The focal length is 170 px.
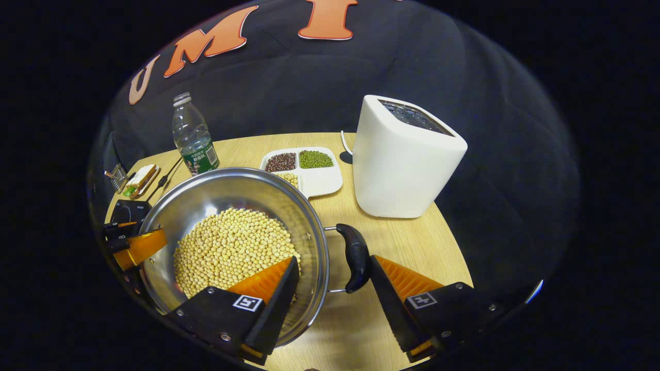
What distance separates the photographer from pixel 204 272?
0.140 m

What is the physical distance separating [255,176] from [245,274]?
0.463 ft

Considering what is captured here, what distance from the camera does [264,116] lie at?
477 millimetres

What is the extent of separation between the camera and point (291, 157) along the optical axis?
351 mm

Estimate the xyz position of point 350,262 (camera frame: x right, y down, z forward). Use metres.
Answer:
(0.018, 0.073, 0.132)

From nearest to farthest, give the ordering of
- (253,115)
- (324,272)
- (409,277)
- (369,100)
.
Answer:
(409,277) < (324,272) < (369,100) < (253,115)

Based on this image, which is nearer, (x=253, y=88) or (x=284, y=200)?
(x=284, y=200)

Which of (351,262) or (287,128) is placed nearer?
(351,262)

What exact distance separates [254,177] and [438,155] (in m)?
0.225

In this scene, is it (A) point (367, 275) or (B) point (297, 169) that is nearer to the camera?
(A) point (367, 275)

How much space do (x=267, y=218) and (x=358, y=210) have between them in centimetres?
13.9

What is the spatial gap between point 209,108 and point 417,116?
616mm

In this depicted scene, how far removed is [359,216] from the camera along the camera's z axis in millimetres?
250

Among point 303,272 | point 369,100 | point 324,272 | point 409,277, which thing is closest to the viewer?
point 409,277

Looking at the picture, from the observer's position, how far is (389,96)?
18.05 inches

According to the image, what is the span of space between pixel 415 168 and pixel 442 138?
0.171 ft

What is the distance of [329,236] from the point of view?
0.221m

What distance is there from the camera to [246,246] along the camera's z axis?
7.19 inches

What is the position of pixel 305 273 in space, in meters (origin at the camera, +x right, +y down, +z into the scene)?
(-0.027, 0.103, 0.156)

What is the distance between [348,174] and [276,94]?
0.385 m

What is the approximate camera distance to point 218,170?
0.653ft

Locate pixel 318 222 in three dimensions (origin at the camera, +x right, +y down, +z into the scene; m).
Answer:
(-0.011, 0.037, 0.154)

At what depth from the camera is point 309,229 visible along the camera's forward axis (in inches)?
6.46
